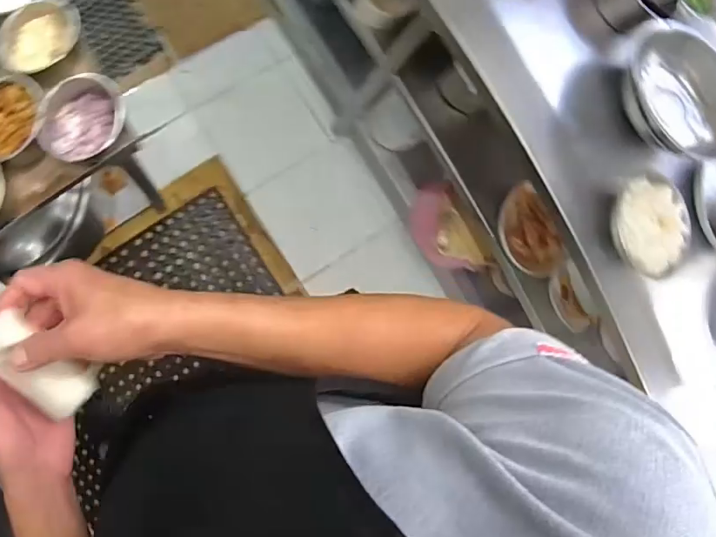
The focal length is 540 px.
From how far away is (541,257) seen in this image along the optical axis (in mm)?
1144

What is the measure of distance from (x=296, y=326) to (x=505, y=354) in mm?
152

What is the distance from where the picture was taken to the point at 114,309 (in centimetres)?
34.7

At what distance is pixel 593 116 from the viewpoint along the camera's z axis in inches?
32.36

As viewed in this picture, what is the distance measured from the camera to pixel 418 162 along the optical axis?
1.46 m

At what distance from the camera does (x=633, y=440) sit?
0.21 m

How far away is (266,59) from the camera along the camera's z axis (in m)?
1.51

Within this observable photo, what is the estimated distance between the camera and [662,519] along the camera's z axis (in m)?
0.17

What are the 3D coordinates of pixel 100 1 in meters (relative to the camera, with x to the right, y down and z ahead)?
(-0.818, -0.841, 1.406)

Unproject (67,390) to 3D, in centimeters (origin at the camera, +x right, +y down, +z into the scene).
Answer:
(-23.0, 9.9, 37.4)

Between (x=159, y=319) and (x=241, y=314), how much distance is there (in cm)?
6.0

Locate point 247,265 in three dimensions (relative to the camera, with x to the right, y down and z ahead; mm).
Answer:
(-315, -6, 1519)

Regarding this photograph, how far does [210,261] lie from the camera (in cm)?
151.6

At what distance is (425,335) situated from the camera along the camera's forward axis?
406mm
